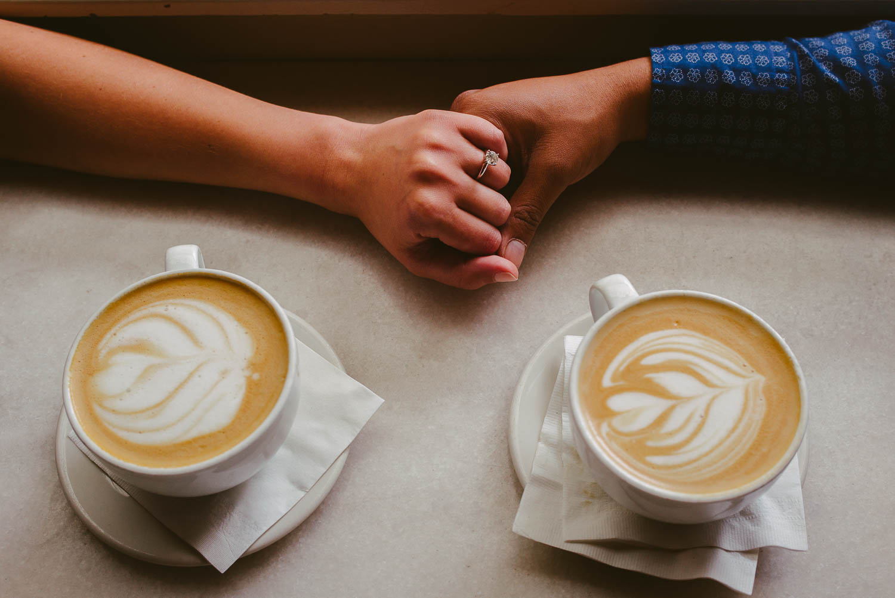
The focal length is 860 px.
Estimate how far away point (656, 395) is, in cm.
38.9
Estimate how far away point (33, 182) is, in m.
0.534
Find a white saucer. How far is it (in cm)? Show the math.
Pixel: (542, 391)
Opposite edges: (515, 394), (807, 442)
Span in the image = √((807 - 515)² + (442 - 394)²) = 296 px
Physical span ≈ 15.3 cm
Distance = focal length · physical span / span in the image = 860 · 15.3 / 296 = 44.5 cm
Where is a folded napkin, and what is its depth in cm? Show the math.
Pixel: (277, 478)
Opposite edges: (181, 537), (369, 390)
Span in the image = √((369 - 181)² + (537 - 390)²) = 239 px
Physical span ≈ 11.7 cm
Distance = focal length · physical span / span in the image = 860 · 11.7 / 239 = 42.1 cm
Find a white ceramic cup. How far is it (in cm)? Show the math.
Pixel: (225, 460)
Opposite edges: (197, 247), (198, 494)
Span in the image = √((198 - 197)² + (494 - 247)²) = 247 px
Physical span ≈ 11.0 cm
Distance = focal length · physical span / span in the image = 860 · 11.0 / 247 = 38.3 cm
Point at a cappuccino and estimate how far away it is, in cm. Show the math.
Pixel: (689, 394)
Opposite edges: (583, 358), (795, 431)
Span in the image = √((795 - 583)² + (431 - 358)²) = 224 px
Physical span ≈ 10.1 cm
Distance = focal length · physical span / span in the image = 860 · 10.1 / 224 = 38.8 cm
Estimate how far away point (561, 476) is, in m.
0.412
